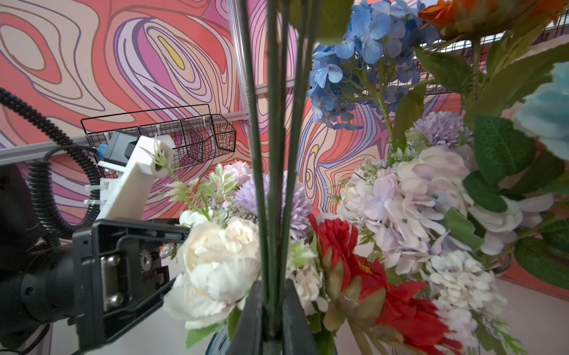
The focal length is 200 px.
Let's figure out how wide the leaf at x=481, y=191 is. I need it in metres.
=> 0.017 m
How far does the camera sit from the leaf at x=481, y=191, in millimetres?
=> 142 mm
